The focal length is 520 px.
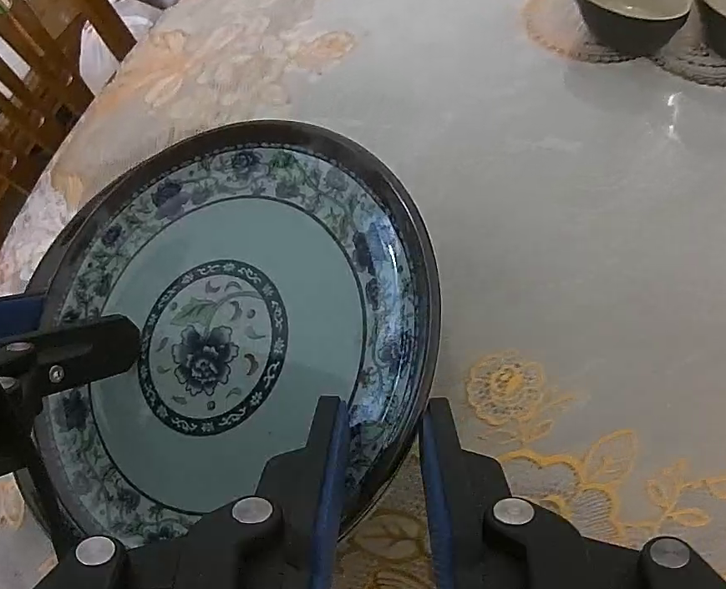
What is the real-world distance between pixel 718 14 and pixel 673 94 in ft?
0.166

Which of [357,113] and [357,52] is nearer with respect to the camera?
[357,113]

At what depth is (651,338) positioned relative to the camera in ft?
0.500

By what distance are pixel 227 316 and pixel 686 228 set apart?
0.172m

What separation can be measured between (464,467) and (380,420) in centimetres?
4.2

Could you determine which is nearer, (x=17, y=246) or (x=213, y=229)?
(x=213, y=229)

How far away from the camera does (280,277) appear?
0.172 metres

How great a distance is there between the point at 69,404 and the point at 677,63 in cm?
30.9

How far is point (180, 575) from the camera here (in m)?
0.064

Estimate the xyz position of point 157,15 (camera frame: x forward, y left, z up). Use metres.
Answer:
(1.303, 0.632, 0.836)

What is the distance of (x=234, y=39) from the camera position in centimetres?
27.6

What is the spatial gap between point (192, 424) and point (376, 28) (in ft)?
0.711

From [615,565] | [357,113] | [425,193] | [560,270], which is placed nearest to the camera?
[615,565]

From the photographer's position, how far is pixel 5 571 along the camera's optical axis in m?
0.161

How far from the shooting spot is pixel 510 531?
7.3 centimetres

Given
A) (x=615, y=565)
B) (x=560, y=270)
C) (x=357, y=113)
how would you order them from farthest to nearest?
(x=357, y=113) → (x=560, y=270) → (x=615, y=565)

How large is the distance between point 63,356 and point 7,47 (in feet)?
1.925

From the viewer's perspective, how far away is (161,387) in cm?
17.0

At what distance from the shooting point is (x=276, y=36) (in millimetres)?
268

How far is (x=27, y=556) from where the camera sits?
162mm

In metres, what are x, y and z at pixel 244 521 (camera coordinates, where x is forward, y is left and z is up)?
(0.077, 0.020, -0.037)

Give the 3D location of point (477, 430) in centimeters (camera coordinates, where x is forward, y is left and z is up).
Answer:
(15.3, -3.5, -4.3)
